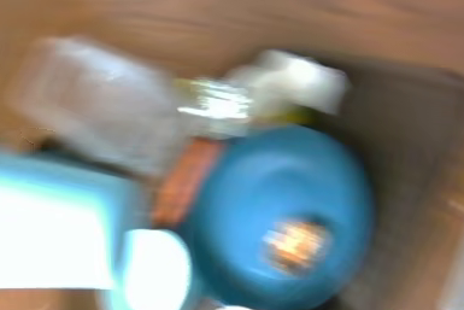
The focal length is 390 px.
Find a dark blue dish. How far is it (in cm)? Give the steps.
Location: (288, 176)
Endpoints: (205, 181), (358, 264)
Span in the image = sqrt((358 - 205)**2 + (264 - 181)**2) = 174 px
Actual span ~ 19.2 cm
Depth = focal length * actual span / span in the image = 390 * 19.2 / 174 = 43.0 cm
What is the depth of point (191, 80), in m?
0.614
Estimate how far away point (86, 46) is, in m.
0.688
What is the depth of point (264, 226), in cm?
45.5
